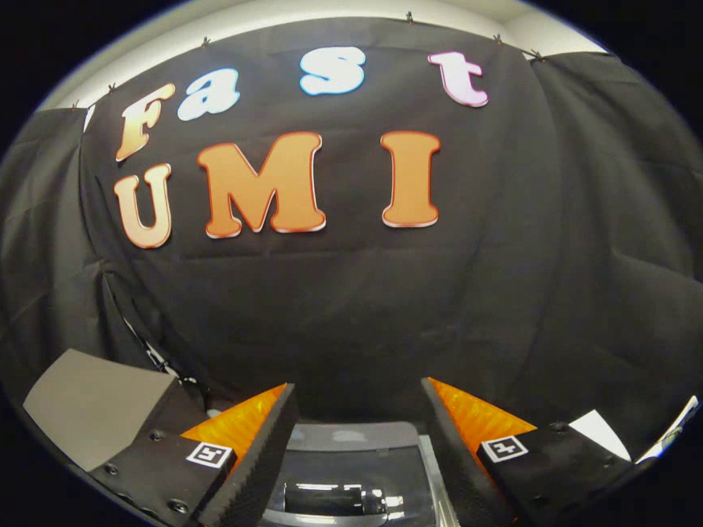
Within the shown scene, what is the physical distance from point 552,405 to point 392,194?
129.2 cm

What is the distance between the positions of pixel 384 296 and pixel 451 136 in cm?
59.8

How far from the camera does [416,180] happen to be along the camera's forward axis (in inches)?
26.51

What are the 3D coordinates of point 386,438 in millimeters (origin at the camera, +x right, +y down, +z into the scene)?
(73, 431, 429)

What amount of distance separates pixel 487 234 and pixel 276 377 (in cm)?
97.3

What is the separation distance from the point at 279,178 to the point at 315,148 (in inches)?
5.31

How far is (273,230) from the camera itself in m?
0.710

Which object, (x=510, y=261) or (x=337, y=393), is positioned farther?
(x=337, y=393)

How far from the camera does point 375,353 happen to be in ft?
2.777

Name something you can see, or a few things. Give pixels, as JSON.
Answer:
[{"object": "washing machine", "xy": [350, 486]}]

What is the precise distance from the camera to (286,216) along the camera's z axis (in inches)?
27.48

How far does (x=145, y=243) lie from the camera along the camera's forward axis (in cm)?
70.1

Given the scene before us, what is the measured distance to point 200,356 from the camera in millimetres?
897

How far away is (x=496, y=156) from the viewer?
64.4cm

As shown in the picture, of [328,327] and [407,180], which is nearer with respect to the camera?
[407,180]

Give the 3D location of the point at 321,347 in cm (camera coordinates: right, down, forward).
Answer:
(-10.3, 32.6, 83.9)

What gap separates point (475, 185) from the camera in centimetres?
67.3

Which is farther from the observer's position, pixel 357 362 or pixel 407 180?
pixel 357 362
